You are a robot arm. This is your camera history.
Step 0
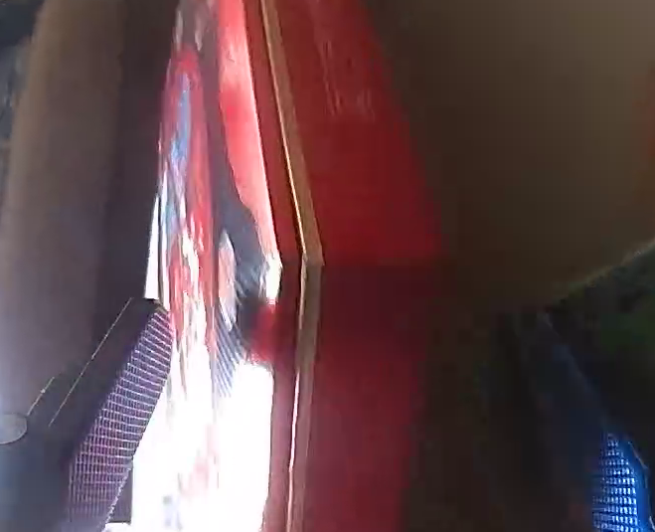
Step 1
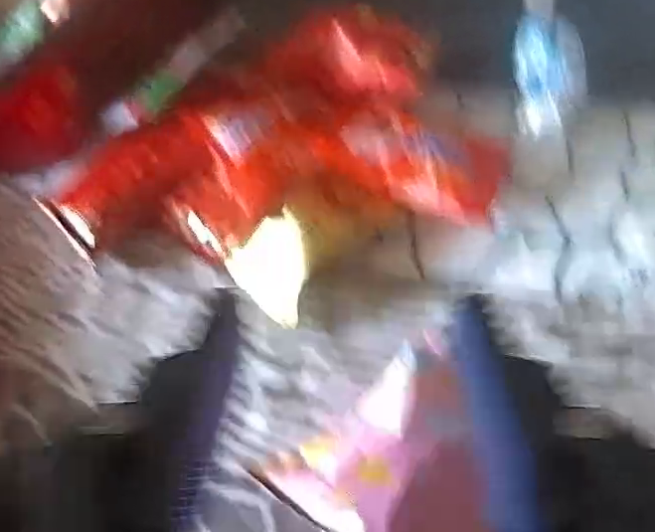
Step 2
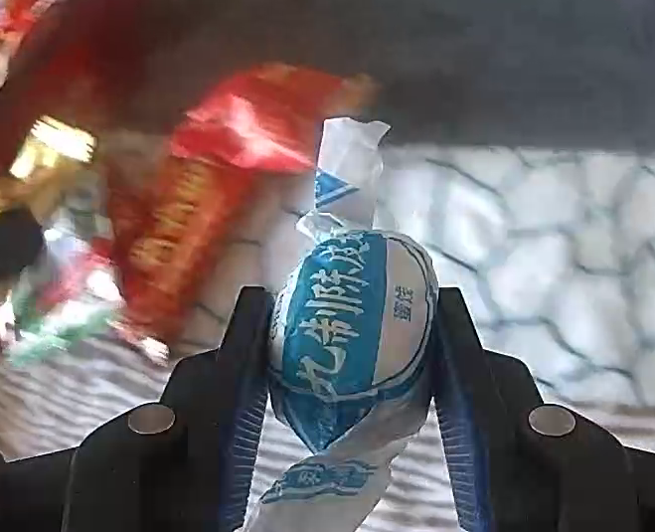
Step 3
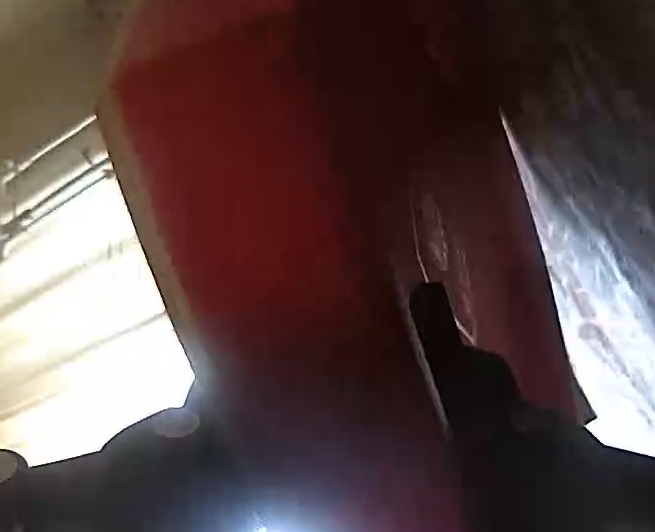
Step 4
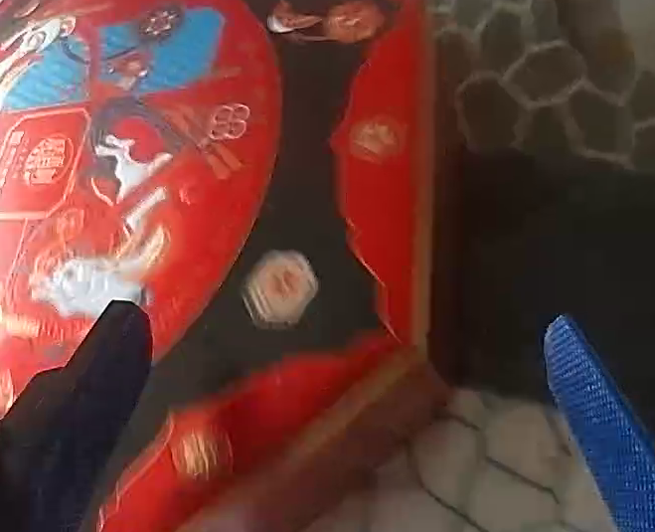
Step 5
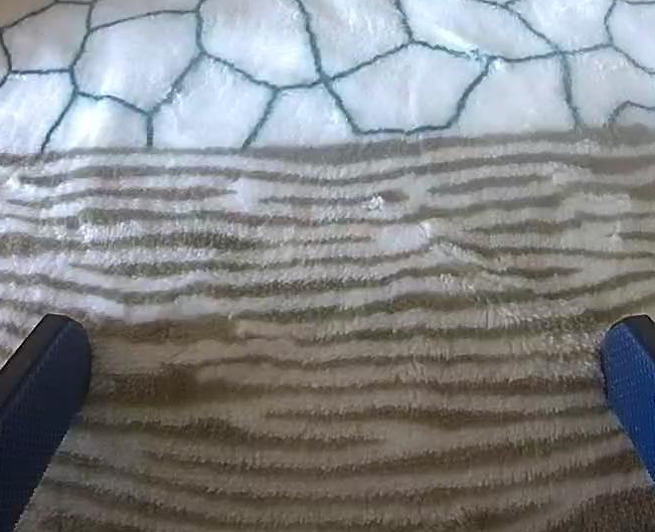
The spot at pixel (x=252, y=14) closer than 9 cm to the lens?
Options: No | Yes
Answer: No
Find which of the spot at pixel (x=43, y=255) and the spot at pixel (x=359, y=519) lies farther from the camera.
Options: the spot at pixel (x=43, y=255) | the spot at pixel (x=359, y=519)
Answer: the spot at pixel (x=43, y=255)
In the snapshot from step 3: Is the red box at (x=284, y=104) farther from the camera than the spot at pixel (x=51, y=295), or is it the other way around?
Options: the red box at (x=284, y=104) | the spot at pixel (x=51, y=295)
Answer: the spot at pixel (x=51, y=295)
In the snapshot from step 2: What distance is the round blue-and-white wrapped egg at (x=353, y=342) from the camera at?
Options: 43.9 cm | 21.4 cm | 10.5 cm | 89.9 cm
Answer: 10.5 cm
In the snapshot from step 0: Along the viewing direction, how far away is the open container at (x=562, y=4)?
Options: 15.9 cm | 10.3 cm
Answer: 15.9 cm
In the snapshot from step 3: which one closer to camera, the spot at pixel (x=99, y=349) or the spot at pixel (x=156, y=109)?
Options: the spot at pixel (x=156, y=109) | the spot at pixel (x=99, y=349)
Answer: the spot at pixel (x=156, y=109)
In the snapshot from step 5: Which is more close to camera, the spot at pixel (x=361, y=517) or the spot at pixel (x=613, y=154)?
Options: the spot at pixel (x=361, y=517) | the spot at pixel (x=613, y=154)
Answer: the spot at pixel (x=361, y=517)
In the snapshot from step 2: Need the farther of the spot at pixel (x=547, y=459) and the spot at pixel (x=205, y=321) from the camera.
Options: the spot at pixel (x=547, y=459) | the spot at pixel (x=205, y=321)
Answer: the spot at pixel (x=205, y=321)
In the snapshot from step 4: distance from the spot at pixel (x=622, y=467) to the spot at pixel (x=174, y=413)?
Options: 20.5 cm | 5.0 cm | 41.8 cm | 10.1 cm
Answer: 10.1 cm
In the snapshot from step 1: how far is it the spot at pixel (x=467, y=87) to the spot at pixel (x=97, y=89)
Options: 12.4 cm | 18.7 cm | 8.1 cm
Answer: 18.7 cm
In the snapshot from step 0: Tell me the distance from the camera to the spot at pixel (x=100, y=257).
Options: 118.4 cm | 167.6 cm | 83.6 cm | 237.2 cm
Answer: 83.6 cm
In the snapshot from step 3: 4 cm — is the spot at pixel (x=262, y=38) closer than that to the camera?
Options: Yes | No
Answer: No
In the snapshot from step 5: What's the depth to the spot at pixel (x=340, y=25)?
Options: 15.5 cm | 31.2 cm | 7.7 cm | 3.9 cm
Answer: 15.5 cm
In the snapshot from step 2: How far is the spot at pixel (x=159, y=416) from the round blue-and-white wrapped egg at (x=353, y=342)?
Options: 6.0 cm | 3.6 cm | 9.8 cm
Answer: 3.6 cm
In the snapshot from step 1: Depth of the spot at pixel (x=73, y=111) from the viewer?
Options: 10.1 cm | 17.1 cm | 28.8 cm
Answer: 28.8 cm
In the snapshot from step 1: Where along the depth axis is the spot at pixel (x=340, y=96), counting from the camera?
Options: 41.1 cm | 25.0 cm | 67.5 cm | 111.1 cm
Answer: 25.0 cm
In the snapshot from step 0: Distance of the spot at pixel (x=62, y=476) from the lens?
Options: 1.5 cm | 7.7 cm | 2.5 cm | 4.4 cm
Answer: 7.7 cm
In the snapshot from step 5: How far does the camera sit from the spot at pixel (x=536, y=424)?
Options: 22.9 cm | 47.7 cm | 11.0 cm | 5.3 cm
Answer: 11.0 cm
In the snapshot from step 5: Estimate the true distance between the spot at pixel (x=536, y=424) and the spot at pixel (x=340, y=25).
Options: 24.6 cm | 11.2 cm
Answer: 11.2 cm
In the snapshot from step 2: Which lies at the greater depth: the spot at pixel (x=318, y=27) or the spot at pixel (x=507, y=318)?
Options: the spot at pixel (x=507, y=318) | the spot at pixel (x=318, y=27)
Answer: the spot at pixel (x=318, y=27)
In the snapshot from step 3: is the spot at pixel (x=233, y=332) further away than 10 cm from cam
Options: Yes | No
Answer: No
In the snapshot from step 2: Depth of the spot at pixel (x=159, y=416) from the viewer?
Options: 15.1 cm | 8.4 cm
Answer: 8.4 cm
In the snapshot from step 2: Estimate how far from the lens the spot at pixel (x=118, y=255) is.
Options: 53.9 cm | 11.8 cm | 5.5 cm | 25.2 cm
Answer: 25.2 cm
